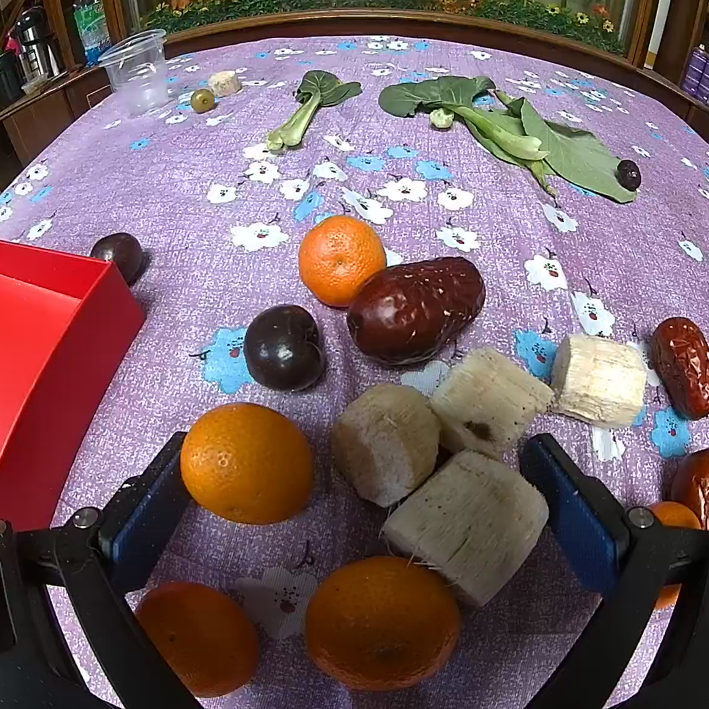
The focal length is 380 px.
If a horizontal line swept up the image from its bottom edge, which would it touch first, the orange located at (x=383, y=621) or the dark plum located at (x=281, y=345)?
the orange

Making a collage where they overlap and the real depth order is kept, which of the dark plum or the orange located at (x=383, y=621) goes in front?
the orange

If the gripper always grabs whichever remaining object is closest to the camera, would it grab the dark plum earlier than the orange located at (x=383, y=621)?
no

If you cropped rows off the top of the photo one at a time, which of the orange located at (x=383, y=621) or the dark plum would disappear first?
the dark plum

